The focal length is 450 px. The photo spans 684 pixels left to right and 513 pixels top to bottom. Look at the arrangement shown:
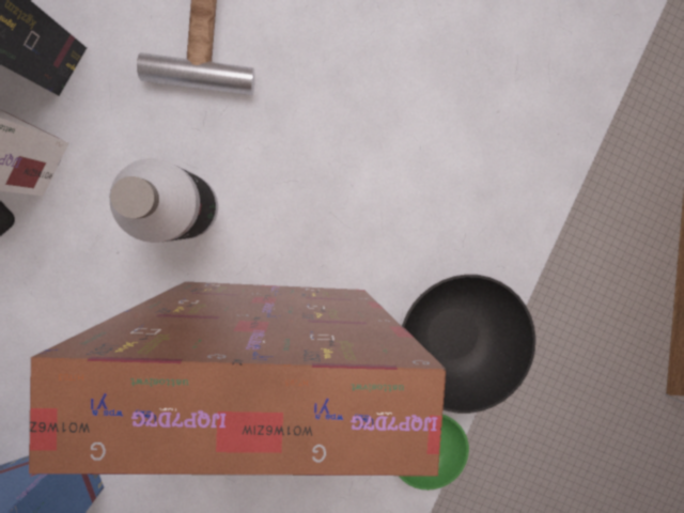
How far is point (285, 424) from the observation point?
0.217 meters

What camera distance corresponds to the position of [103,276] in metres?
0.474

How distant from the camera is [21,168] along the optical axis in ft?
1.343

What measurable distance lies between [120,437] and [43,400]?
0.038m

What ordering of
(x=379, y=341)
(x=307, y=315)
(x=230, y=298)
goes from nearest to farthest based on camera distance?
1. (x=379, y=341)
2. (x=307, y=315)
3. (x=230, y=298)

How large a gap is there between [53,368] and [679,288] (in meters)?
1.696

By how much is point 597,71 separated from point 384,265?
1.063 ft

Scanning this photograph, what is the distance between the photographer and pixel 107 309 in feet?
1.565

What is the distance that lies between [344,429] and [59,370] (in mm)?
134

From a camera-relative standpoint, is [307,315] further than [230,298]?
No

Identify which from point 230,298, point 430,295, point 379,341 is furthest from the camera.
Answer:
point 430,295

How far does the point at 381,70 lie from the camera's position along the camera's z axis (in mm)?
487

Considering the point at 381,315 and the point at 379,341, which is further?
the point at 381,315

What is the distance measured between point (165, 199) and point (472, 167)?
325 mm

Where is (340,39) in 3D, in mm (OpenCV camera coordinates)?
(-2, -230, 481)

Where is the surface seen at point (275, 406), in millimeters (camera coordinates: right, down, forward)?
(-32, 71, 216)

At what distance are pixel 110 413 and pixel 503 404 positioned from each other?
1389 mm

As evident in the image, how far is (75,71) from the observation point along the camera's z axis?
458mm

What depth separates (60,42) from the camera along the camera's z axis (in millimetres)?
417

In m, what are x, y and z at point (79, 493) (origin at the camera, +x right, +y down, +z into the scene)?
(-0.257, 0.232, 0.446)

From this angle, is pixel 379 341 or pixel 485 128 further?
pixel 485 128

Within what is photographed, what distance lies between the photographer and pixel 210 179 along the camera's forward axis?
0.478 m

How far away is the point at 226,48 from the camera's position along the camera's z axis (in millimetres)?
471
